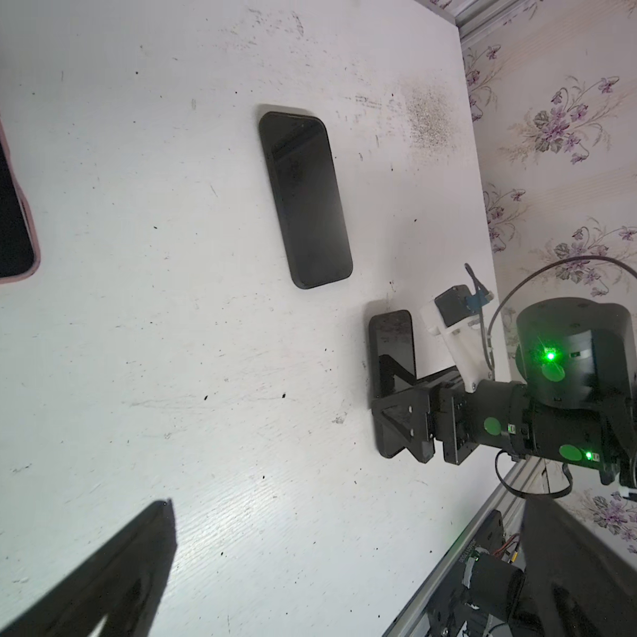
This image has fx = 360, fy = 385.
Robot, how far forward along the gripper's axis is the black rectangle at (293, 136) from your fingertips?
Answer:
30.8 cm.
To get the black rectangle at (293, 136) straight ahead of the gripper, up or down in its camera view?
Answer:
Up.
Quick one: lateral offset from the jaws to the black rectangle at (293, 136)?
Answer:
5.0 cm to the left.
